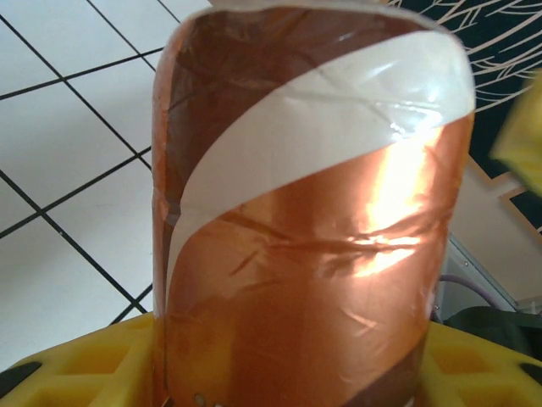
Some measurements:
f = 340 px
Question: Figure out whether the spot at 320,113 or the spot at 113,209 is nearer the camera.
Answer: I'd say the spot at 320,113.

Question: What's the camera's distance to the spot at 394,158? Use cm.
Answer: It's 5.8 cm away.

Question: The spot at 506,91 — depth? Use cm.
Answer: 45.5 cm from the camera.

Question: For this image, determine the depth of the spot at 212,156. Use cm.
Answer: Maybe 6.3 cm.

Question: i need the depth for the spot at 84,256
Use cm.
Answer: Somewhere near 25.8 cm.

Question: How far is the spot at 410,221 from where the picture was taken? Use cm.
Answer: Its depth is about 6.1 cm.

